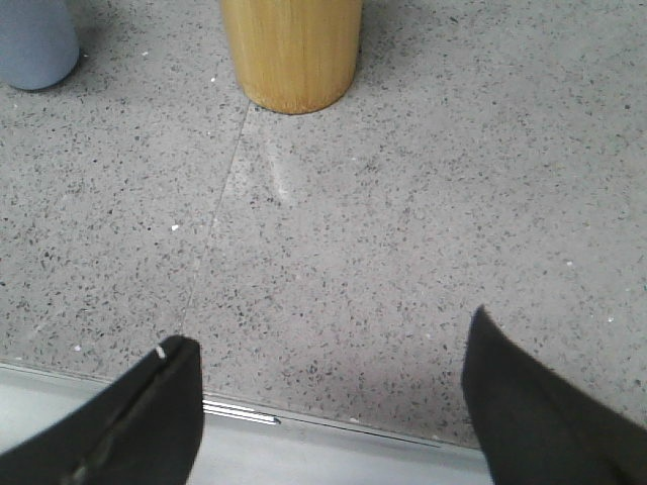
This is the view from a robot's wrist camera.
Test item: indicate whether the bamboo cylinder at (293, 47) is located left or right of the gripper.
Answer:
left
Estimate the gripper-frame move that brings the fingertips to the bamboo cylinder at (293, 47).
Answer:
left by 0.019 m; up by 0.069 m; forward by 0.187 m
